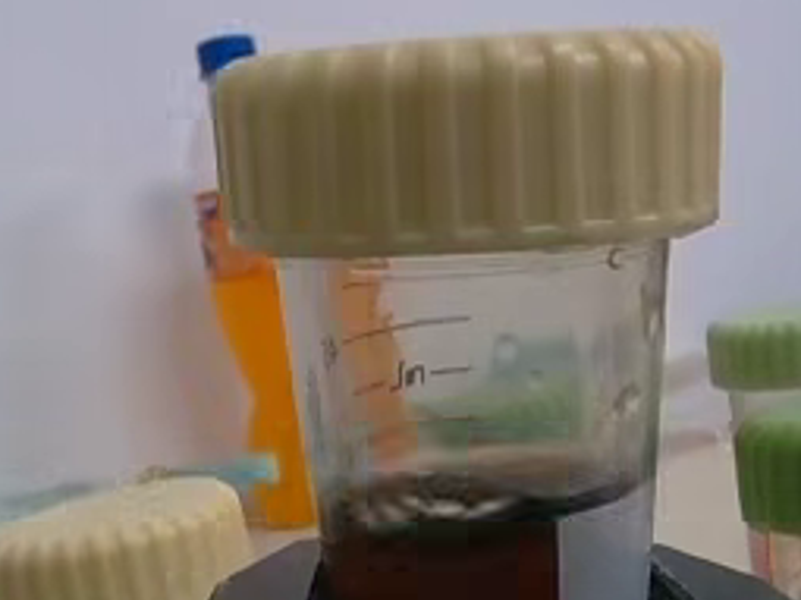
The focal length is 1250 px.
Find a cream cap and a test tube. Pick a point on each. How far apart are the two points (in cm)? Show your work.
Cream cap: at (551, 139), depth ≈ 7.2 cm
Test tube: at (504, 186), depth ≈ 7.2 cm
Difference across the image ≈ 0.4 cm
Depth difference = 7.2 - 7.2 = 0.0 cm
Straight-line distance = √(difference across the image² + depth difference²) = √(0.4² + 0.0²) = 0.4 cm
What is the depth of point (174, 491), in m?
0.166
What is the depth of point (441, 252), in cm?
7.4
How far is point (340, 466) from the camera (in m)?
0.083
